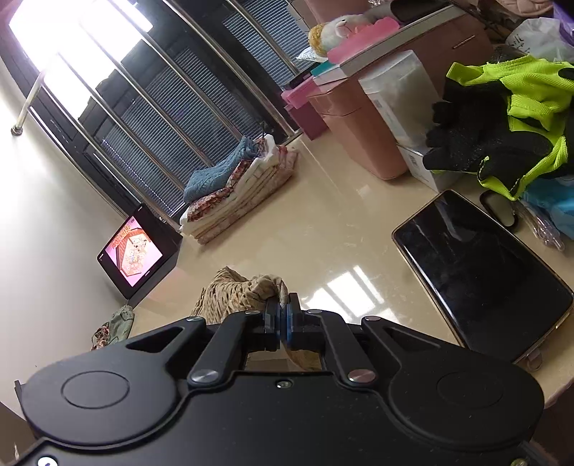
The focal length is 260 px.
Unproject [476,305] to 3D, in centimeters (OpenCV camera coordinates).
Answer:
(11.8, 4.4, 12.7)

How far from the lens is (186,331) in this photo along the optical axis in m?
0.08

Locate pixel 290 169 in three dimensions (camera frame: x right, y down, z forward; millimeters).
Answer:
(15, -129, 528)

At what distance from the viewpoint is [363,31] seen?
215mm

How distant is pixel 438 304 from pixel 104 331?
0.78 metres

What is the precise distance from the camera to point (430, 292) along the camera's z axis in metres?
0.16

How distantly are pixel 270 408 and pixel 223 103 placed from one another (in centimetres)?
83.7

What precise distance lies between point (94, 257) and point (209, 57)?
0.78 metres

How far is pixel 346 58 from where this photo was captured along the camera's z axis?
0.22 metres

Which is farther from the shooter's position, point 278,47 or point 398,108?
point 278,47

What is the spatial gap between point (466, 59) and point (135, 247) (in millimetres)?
896

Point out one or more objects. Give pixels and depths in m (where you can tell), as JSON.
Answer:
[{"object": "dark phone", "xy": [481, 276], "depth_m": 0.136}, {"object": "neon garment", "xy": [520, 108]}]

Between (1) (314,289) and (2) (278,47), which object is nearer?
(1) (314,289)

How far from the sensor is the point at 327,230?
1.046 feet

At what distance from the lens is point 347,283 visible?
0.24 m

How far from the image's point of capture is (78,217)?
0.79 m

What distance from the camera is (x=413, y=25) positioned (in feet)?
0.60

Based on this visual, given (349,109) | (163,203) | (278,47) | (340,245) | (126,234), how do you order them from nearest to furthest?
(349,109) → (340,245) → (278,47) → (126,234) → (163,203)
